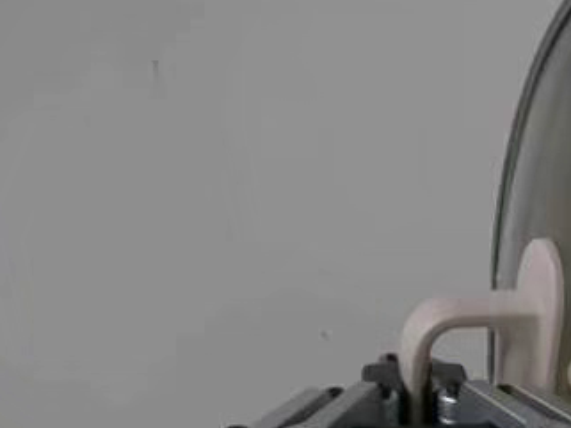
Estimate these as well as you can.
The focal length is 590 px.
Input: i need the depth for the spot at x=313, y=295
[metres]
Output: around 0.502 m
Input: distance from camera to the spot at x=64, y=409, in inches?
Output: around 21.6 in
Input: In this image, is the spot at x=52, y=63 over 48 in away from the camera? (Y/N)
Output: N
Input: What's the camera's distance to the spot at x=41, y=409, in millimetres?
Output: around 554 mm
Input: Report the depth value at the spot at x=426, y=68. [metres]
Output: around 0.460 m
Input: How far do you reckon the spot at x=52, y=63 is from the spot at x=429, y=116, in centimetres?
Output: around 30.6 cm
